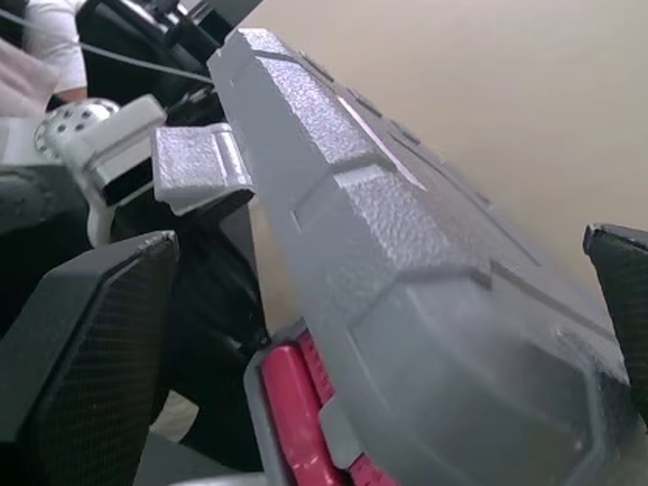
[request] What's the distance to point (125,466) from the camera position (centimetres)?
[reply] Its depth is about 7.8 centimetres.
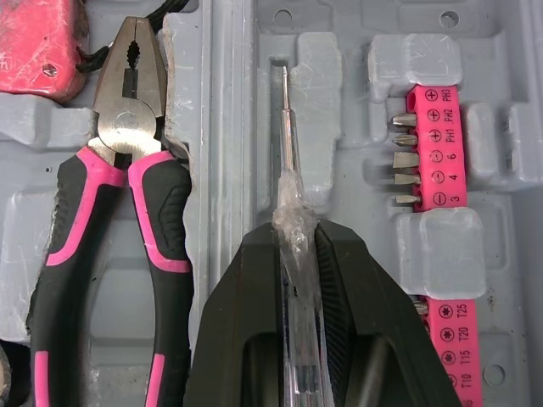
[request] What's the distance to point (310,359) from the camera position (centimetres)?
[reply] Its depth is about 8.4 centimetres.
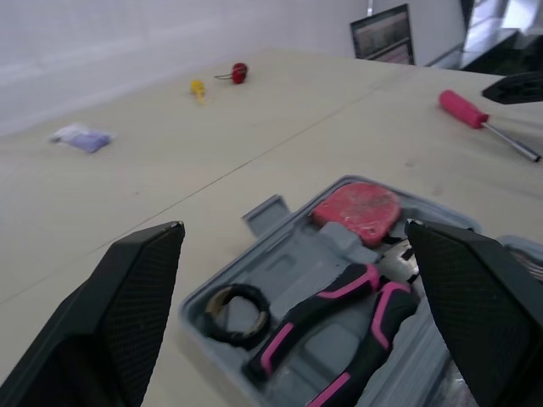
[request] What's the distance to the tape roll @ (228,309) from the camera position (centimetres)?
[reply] Its depth is about 21.2 centimetres.
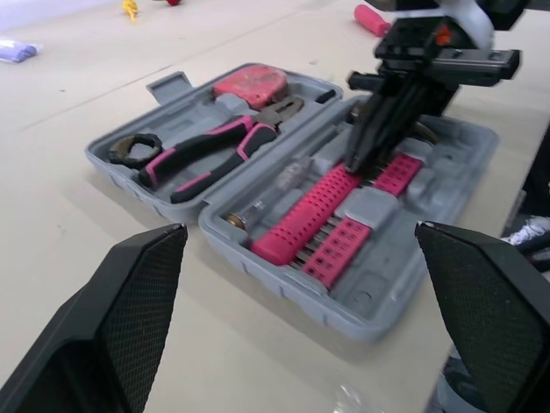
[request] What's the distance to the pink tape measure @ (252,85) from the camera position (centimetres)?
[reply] Its depth is about 31.9 centimetres.
